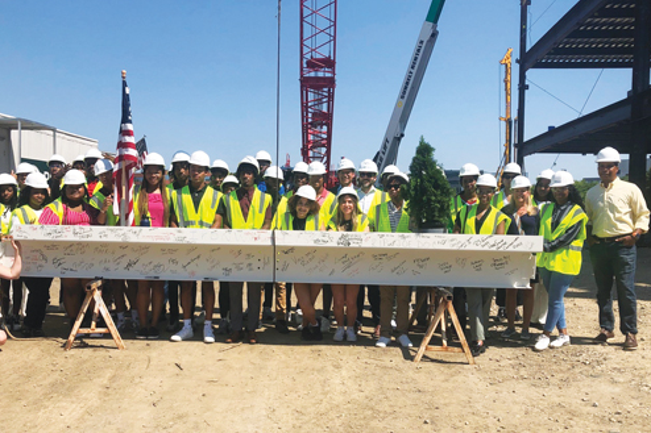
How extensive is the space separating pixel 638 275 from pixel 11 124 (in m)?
13.7

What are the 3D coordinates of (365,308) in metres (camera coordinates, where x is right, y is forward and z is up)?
(0.64, 8.17, -1.48)

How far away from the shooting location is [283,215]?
5957 mm

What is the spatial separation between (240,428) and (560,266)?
4.06 m

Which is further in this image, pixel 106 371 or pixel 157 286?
pixel 157 286

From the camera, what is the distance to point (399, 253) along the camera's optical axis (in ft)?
18.3

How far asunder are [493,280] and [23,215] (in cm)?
539

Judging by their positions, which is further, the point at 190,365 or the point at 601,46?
the point at 601,46

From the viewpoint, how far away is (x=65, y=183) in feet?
18.7

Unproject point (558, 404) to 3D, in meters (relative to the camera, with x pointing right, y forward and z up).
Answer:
(1.96, 4.39, -1.59)

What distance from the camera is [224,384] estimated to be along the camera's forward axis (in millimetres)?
4563

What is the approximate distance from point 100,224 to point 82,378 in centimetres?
205

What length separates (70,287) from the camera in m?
5.81

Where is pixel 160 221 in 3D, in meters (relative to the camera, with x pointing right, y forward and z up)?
(-1.92, 5.81, -0.06)

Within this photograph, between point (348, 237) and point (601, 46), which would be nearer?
point (348, 237)

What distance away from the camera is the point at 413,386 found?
15.4 ft

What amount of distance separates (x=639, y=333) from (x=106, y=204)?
6.91 meters

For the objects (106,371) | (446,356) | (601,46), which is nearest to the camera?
(106,371)

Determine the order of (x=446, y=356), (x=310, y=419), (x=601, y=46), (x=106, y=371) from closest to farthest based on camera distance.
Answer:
(x=310, y=419) < (x=106, y=371) < (x=446, y=356) < (x=601, y=46)

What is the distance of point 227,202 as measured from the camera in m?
5.96

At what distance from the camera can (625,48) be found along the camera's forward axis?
70.4 feet

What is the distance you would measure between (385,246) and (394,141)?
26.1 feet

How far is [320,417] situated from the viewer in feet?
13.1
